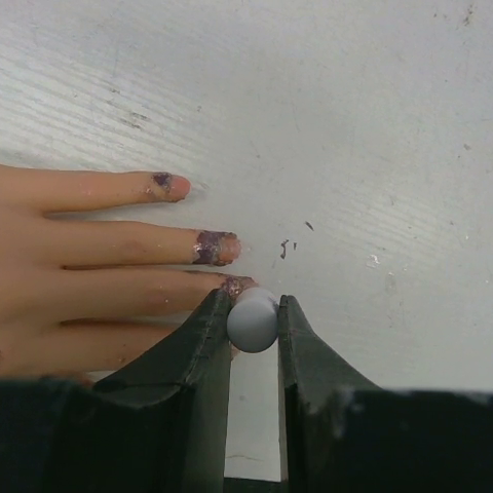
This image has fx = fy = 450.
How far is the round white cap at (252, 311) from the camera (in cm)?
13.4
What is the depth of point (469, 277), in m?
0.246
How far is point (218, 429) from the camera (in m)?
0.098
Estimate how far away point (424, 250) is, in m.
0.232
